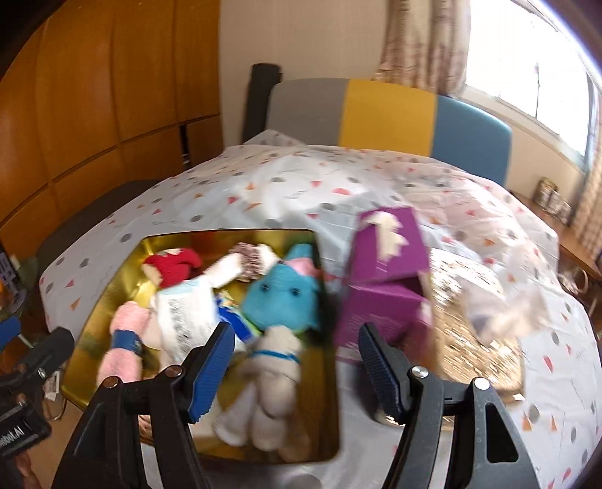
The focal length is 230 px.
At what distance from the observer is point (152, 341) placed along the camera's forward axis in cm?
21.7

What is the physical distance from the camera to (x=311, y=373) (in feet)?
0.699

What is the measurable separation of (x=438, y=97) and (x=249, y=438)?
1.134 metres

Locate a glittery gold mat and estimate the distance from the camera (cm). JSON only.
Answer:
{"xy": [470, 312], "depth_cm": 14.8}

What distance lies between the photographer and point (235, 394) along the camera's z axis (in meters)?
0.187

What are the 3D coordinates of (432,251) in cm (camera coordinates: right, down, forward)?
(14.7, -1.2, 21.6)

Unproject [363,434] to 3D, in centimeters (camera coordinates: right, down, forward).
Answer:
(6.3, 16.0, 16.5)

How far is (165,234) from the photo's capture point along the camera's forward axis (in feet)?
1.062

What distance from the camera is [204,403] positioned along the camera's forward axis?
6.8cm

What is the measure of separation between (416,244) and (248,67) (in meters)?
1.503

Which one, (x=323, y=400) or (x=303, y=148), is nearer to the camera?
(x=323, y=400)

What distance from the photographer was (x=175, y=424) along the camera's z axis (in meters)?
0.047

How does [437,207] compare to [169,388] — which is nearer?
[169,388]

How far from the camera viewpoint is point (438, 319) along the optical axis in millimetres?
150

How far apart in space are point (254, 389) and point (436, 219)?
0.560 meters

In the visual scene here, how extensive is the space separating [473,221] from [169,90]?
1.424 m

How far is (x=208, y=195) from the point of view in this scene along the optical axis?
0.506 meters

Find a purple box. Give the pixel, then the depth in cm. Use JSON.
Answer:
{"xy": [387, 274], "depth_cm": 14.5}

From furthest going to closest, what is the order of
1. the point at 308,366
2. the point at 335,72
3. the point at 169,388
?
the point at 335,72
the point at 308,366
the point at 169,388

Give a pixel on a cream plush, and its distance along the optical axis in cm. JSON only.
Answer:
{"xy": [271, 380], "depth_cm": 17.2}
